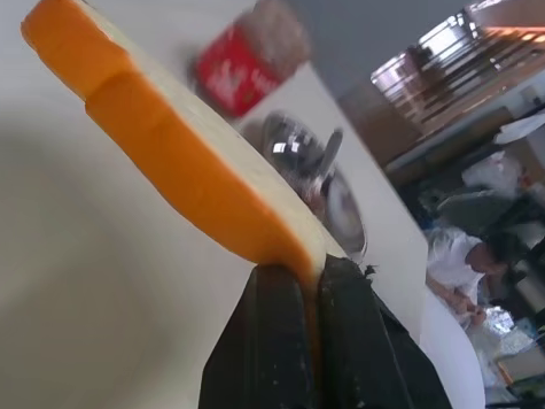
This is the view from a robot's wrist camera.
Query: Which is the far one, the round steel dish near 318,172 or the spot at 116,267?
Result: The round steel dish near 318,172.
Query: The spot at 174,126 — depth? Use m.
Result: Estimated at 0.082 m.
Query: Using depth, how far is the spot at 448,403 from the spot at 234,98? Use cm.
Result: Straight line: 30.7 cm.
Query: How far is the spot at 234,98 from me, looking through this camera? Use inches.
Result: Looks like 13.6 in.
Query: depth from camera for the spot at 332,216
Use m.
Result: 0.383 m.
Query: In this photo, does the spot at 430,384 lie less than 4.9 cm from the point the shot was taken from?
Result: no
